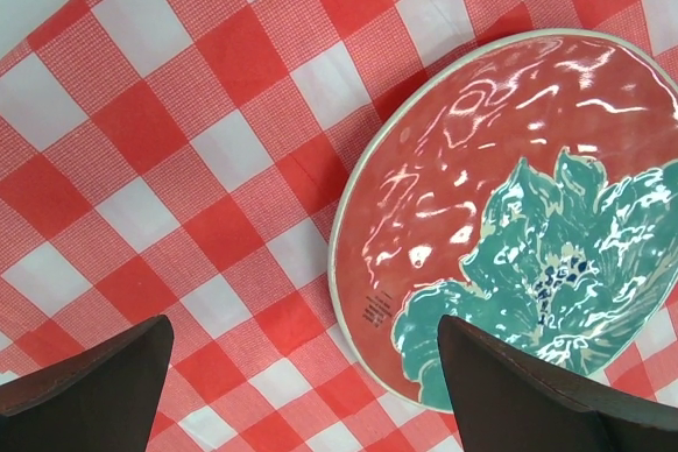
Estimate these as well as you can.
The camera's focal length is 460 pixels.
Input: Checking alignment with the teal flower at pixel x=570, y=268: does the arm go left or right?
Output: right
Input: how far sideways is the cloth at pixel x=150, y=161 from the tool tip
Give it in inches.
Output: left: 2.9
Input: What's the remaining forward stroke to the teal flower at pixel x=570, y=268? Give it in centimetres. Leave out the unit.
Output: 9.5
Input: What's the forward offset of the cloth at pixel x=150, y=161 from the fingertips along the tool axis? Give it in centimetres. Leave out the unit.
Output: 9.7
